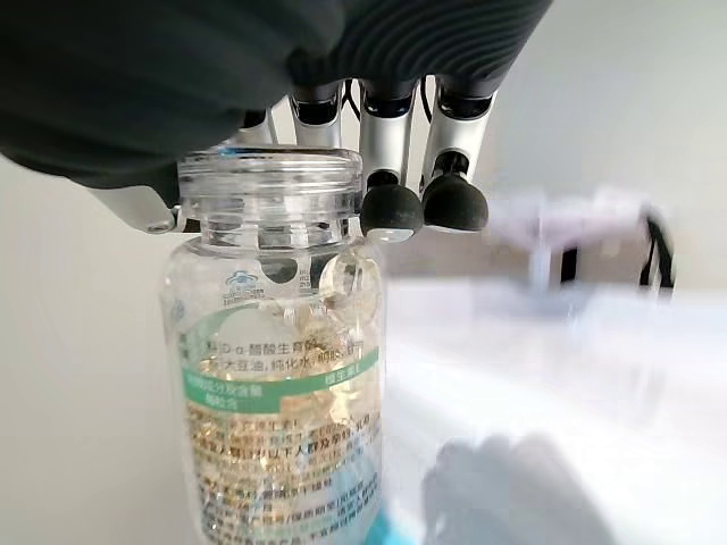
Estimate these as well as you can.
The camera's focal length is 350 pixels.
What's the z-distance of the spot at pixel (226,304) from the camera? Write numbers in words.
three inches
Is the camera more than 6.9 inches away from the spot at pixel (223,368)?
no
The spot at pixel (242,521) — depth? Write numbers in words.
three inches
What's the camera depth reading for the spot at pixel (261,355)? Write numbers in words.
three inches
